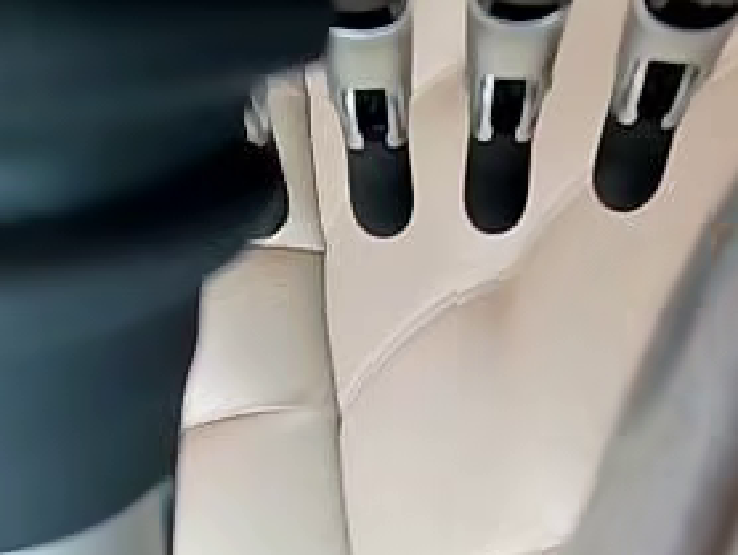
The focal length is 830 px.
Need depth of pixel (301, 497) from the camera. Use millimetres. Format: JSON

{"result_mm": 729}

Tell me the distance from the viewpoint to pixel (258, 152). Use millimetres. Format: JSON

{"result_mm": 69}

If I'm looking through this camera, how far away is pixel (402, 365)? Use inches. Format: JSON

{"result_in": 24.4}

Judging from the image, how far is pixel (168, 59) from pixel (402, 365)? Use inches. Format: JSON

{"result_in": 22.5}

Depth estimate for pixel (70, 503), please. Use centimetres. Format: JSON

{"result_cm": 6.1}

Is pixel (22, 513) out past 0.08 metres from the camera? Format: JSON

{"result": false}

